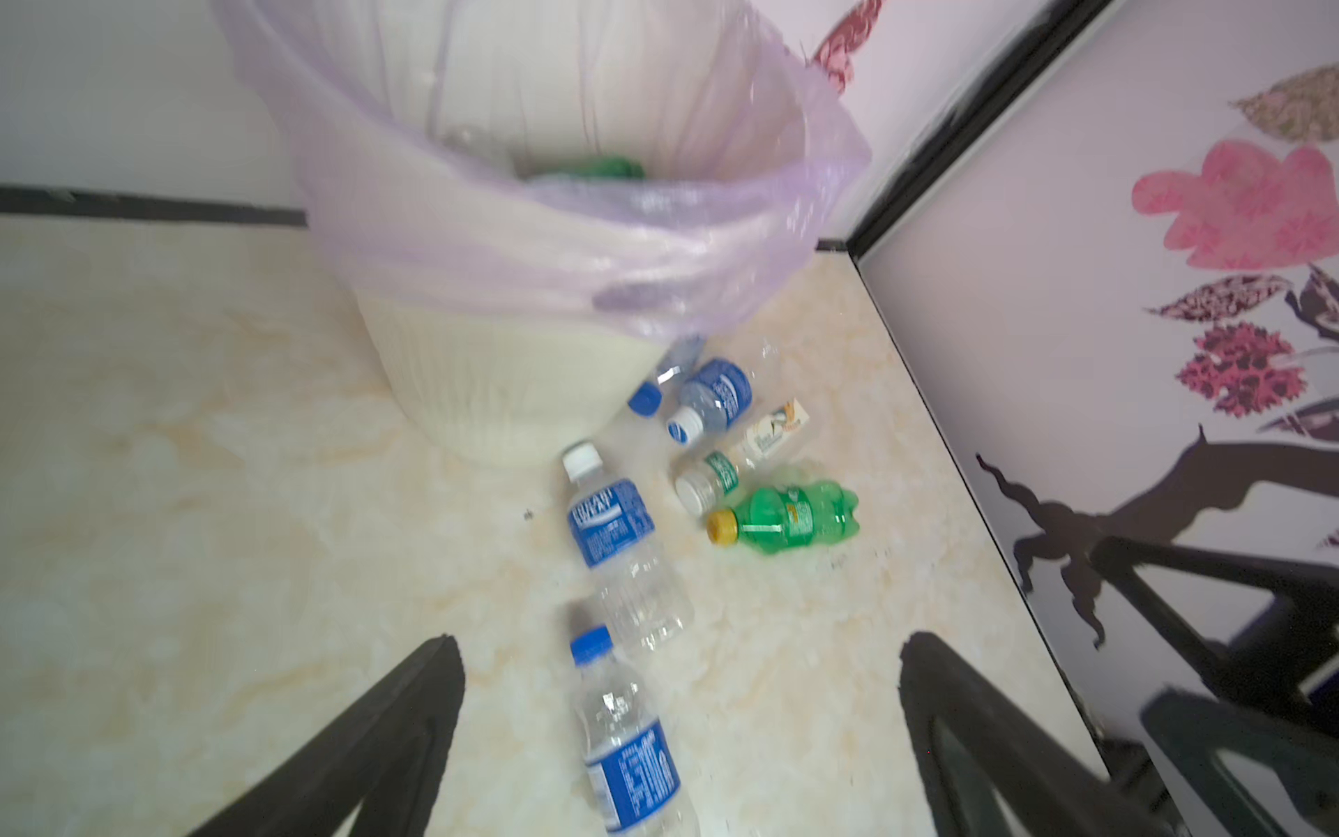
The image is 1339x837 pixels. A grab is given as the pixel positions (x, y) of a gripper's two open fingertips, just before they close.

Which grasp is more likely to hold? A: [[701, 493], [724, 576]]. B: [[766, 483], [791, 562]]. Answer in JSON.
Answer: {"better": "B", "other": "off_balance"}

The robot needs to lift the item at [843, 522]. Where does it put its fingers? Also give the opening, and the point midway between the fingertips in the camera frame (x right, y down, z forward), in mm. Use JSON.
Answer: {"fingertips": [[771, 482], [793, 562]], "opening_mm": 75, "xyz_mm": [104, 114, 463]}

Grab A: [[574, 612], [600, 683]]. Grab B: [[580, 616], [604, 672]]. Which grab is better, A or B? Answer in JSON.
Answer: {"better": "B", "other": "blocked"}

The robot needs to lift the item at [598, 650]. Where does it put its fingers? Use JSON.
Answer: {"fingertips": [[559, 614], [617, 676]]}

